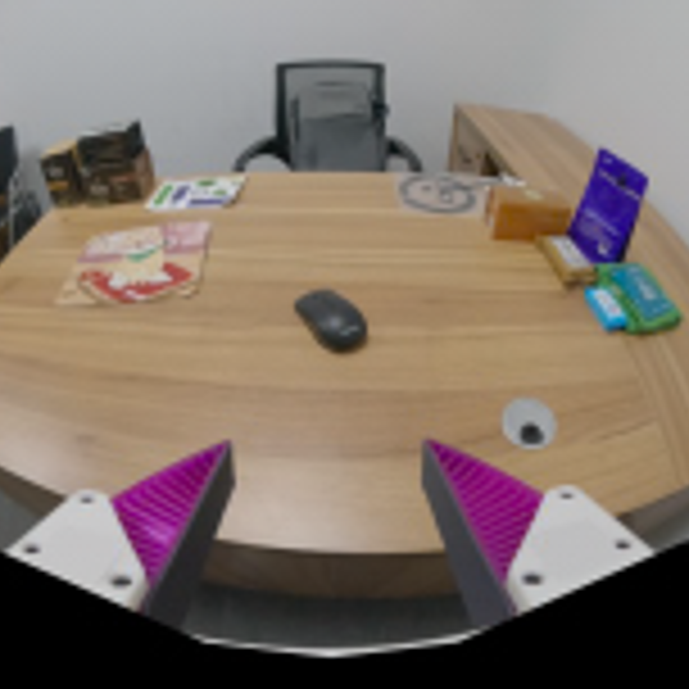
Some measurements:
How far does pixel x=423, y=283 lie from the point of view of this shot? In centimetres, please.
56.4 cm
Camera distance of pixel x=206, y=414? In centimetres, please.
41.2 cm
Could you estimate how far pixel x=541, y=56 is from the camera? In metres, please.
1.278 m
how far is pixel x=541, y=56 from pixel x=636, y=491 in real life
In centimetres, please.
183.6 cm
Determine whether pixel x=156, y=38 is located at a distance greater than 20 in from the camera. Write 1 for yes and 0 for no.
1
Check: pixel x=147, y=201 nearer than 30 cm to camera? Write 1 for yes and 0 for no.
0
